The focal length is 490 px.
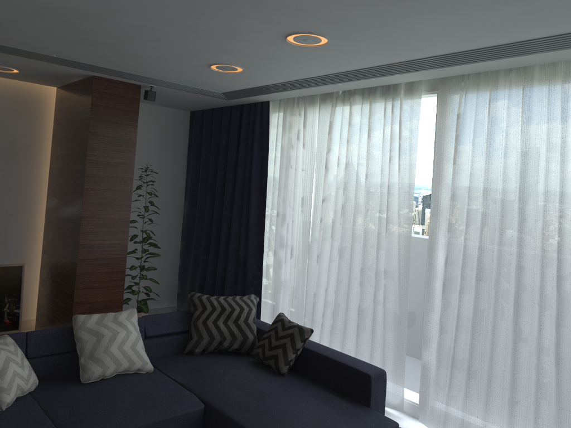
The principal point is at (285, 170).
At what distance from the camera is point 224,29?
2831 mm

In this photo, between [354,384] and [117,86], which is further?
[117,86]

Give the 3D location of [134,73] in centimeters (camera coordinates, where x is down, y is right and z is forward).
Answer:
(-82, -130, 421)

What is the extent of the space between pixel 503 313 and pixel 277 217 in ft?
7.62

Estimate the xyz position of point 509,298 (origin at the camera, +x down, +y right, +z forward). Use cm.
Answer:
(83, 145, 320)

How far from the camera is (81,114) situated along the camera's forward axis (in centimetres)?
455

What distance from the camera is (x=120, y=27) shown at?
9.61ft

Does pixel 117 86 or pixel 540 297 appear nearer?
pixel 540 297

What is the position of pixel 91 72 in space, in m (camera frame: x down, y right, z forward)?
(-0.85, -1.70, 4.30)

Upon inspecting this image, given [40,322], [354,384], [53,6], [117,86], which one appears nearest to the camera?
[53,6]

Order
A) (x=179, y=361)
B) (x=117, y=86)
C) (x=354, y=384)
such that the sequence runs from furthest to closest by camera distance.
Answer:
(x=117, y=86) > (x=179, y=361) > (x=354, y=384)

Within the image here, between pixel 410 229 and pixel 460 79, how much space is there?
1173 millimetres

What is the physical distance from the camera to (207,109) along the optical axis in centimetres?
595

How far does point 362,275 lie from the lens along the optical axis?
4.07 meters

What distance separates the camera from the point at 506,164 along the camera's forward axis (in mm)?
3232

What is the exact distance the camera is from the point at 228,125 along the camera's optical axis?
5631 mm

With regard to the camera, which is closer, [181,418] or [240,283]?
[181,418]

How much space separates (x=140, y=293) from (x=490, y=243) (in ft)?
13.6

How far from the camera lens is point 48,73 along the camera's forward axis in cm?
446

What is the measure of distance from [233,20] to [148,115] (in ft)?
11.4

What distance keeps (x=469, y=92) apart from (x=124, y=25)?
2.34 metres

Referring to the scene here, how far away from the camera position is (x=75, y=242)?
4409mm

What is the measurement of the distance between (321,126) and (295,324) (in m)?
1.82
